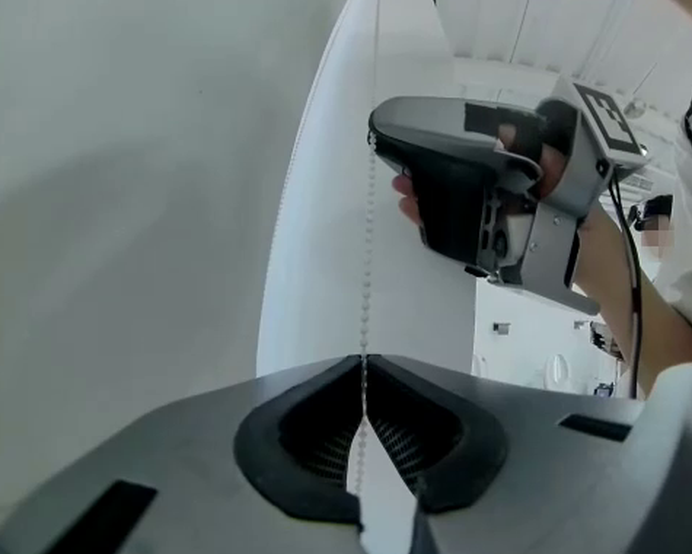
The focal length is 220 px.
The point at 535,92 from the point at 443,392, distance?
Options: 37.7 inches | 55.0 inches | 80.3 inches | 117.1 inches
80.3 inches
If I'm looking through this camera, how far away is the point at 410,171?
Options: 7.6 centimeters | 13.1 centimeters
13.1 centimeters
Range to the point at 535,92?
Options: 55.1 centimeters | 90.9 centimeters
90.9 centimeters
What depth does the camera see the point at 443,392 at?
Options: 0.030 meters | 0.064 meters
0.064 meters
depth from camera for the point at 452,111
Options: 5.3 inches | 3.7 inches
3.7 inches
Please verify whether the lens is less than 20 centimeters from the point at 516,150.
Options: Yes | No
Yes
